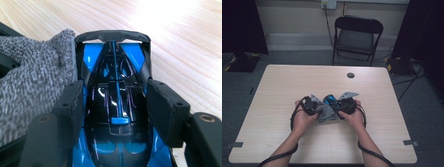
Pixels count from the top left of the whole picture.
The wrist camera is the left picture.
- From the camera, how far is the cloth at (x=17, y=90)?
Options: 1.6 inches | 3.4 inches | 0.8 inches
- 3.4 inches
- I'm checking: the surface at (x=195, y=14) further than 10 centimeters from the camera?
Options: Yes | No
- Yes
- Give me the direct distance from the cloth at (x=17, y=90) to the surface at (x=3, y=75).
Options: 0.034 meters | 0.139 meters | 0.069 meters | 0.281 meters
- 0.034 meters
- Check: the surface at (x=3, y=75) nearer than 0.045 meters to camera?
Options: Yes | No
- No
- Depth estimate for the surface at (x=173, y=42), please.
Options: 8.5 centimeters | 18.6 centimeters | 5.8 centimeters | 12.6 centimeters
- 18.6 centimeters
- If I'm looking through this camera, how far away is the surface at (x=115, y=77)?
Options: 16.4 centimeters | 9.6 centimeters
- 9.6 centimeters
